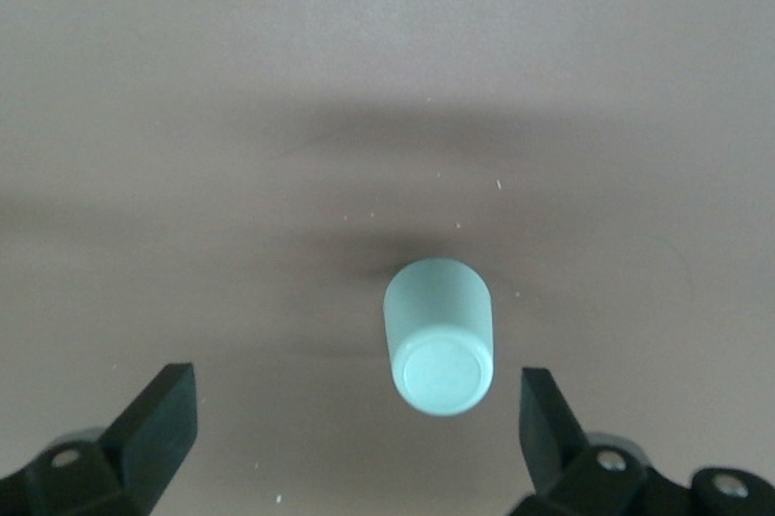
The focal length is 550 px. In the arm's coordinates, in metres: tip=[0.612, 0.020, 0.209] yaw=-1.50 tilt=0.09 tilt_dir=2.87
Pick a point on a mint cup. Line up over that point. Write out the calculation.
Mint cup: pixel (435, 299)
Spot straight below the gripper: (389, 207)
Error right in the image: about 0.029 m
Error up in the image: about -0.046 m
Image right, in the arm's axes = (cos(yaw), sin(yaw)) = (cos(-1.50), sin(-1.50)) = (0.071, -0.997)
Image up, in the arm's axes = (-sin(yaw), cos(yaw)) = (0.997, 0.071)
Move = error right * image right + error up * image up = 0.029 * (0.071, -0.997) + (-0.046) * (0.997, 0.071) = (-0.044, -0.032) m
Target = tip + move = (0.612, 0.020) + (-0.044, -0.032) = (0.568, -0.012) m
Length of the move = sqrt((-0.044)^2 + (-0.032)^2) = 0.054 m
Lined up already (within 0.02 m)? 0.054 >= 0.02, so no
